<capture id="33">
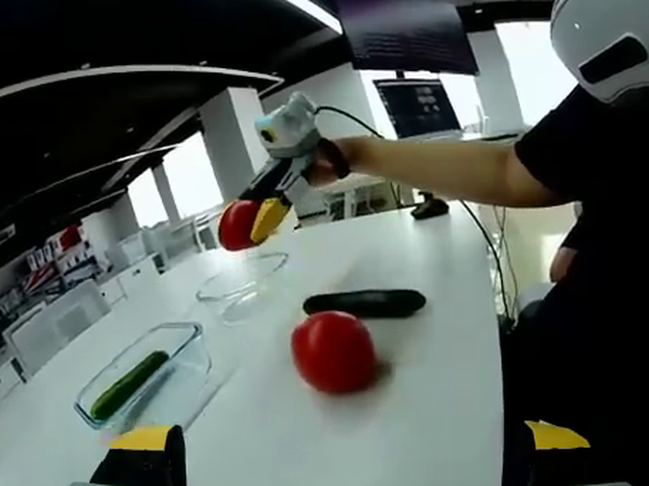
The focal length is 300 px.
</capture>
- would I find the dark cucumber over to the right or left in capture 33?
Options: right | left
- left
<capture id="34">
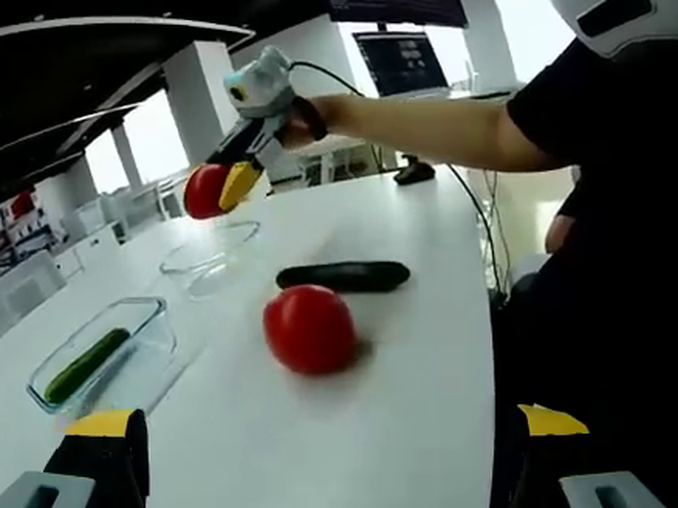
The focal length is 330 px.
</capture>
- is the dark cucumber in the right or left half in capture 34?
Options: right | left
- left
